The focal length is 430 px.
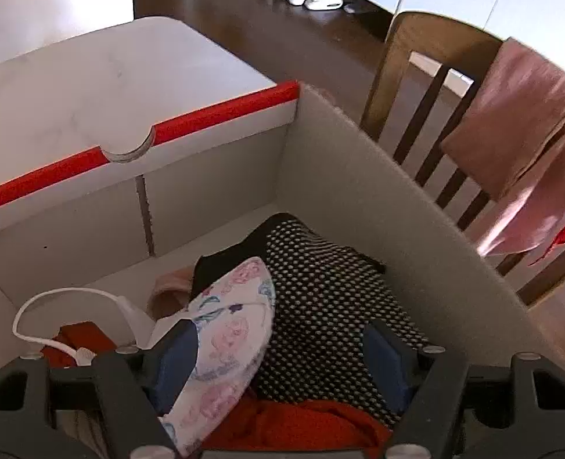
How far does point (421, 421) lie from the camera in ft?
0.220

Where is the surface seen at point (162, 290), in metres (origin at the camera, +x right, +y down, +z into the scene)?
(-0.064, 0.033, 0.226)

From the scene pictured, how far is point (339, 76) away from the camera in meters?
1.739

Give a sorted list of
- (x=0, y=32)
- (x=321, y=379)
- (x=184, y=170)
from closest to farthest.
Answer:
1. (x=321, y=379)
2. (x=184, y=170)
3. (x=0, y=32)

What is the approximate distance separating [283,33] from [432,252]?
1921 millimetres

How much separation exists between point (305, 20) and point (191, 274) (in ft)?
6.828

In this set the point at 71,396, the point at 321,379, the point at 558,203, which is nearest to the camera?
the point at 71,396

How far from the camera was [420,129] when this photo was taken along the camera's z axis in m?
0.669

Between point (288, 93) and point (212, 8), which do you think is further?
point (212, 8)

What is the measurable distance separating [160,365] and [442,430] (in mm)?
63

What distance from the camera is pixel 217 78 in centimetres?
40.0

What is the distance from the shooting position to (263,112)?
0.235 meters

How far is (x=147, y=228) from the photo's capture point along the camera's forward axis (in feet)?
0.824

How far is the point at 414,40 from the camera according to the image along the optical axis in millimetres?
560

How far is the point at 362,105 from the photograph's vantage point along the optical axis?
1632 millimetres

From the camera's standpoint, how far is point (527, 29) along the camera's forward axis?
1.356 m

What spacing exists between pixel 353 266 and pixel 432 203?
0.048 meters

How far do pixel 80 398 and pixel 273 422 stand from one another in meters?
0.080

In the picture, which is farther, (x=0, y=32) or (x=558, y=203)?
(x=0, y=32)

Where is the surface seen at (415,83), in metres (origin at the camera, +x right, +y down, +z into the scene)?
(0.569, -0.622, 1.726)

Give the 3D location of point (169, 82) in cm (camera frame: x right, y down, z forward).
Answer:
(-10.7, -13.9, 38.7)

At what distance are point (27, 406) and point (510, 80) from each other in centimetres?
60.6

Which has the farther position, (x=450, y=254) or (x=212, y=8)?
(x=212, y=8)
